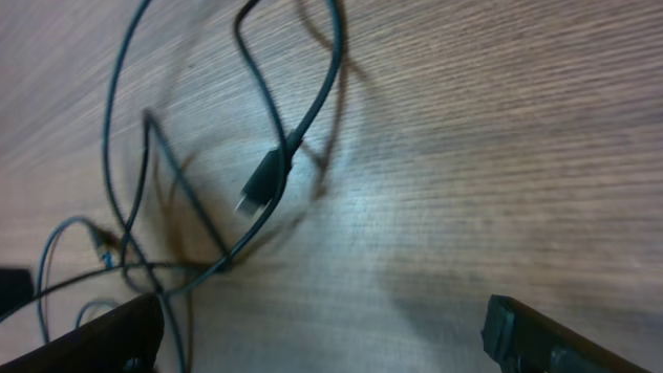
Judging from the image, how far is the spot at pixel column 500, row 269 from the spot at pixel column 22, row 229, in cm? 45.5cm
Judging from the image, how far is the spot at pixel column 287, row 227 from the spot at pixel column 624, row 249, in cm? 12.5cm
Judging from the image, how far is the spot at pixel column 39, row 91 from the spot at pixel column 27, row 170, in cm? 8.4cm
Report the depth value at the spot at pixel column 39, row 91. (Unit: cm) 34.1cm
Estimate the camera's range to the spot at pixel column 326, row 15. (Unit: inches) 6.1in
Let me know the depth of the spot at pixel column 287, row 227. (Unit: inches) 6.5in
